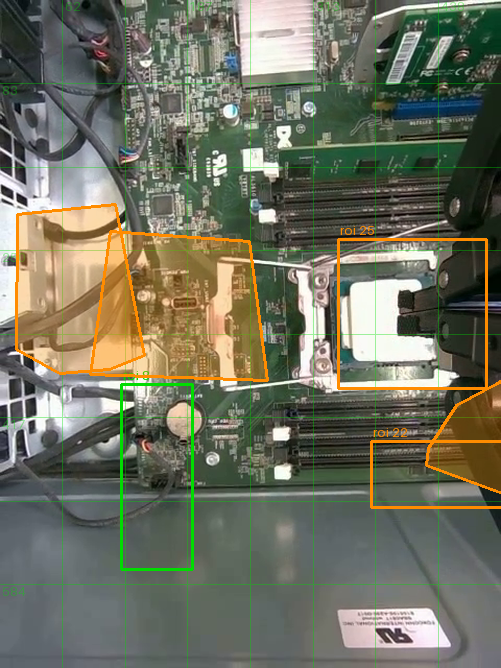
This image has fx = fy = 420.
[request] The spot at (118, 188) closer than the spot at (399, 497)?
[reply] no
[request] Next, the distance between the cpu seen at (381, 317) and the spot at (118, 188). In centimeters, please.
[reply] 17.4
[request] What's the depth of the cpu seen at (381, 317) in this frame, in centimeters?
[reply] 22.1
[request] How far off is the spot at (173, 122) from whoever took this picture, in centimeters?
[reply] 23.6
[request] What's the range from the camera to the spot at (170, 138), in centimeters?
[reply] 23.4
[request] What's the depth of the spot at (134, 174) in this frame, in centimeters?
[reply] 23.8
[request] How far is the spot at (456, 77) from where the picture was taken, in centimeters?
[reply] 19.7
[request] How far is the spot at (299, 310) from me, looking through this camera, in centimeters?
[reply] 23.2
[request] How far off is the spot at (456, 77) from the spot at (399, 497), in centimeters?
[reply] 21.0
